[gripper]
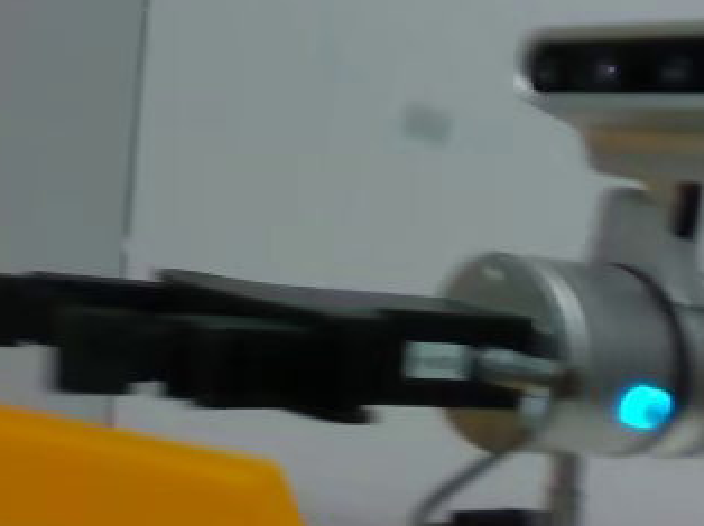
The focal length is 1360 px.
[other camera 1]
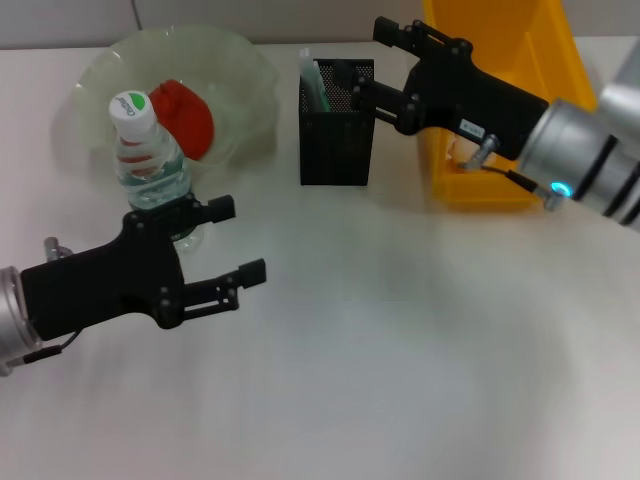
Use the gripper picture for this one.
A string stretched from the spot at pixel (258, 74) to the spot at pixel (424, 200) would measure 0.137 meters.
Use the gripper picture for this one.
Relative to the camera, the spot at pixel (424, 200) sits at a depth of 0.874 meters.
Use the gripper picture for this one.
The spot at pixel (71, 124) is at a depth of 0.826 meters.
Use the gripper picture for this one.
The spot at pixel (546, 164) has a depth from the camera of 0.858 meters.
